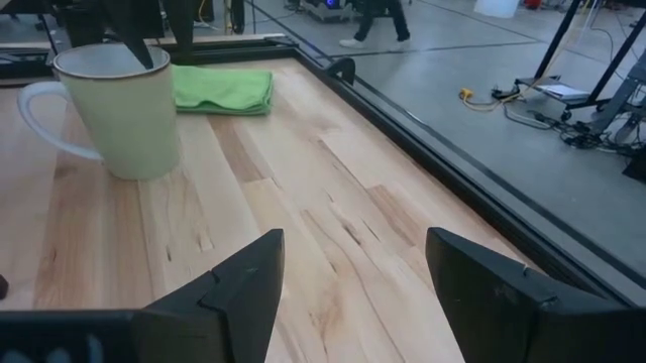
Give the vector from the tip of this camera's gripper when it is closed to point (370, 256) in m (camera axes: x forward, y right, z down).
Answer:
(0.192, 0.033, 0.049)

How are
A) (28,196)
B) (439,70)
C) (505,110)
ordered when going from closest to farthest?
(28,196) → (505,110) → (439,70)

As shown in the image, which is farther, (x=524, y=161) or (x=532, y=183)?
(x=524, y=161)

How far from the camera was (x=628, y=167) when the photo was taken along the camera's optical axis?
6.976 feet

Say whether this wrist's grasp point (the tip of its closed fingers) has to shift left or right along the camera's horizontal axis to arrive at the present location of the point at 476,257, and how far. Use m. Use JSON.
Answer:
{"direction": "right", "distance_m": 0.027}

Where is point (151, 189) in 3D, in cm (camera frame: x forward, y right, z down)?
(34.4, -18.1, 0.6)

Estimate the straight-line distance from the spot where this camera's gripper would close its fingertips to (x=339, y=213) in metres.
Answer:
0.23

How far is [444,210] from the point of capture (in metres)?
0.36

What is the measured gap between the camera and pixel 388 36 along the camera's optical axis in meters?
4.06

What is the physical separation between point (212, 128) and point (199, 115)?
0.04m

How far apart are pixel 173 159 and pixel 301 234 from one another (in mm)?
175

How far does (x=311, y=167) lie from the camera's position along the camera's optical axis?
1.311 feet

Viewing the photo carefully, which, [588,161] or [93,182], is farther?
[588,161]

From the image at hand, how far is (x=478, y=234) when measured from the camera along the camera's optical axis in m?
0.34

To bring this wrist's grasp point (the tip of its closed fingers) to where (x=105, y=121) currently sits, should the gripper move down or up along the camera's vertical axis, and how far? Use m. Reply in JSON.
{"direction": "up", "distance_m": 0.075}

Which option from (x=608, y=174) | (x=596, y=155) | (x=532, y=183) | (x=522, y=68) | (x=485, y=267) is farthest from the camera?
(x=522, y=68)

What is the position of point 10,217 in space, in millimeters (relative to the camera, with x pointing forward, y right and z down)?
(297, -287, 31)

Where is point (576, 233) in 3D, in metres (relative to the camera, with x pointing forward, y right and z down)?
(1.636, 1.275, 0.254)

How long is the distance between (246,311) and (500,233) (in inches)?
13.34

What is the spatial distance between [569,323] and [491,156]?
235.0cm

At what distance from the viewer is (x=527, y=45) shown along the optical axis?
13.651ft

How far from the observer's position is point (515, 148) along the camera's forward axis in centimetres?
225.4

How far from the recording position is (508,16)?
5.24 m

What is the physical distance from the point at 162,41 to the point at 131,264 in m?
0.55

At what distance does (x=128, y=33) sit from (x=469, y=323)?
0.35m

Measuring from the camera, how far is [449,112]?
8.511 ft

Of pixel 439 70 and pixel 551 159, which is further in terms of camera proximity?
pixel 439 70
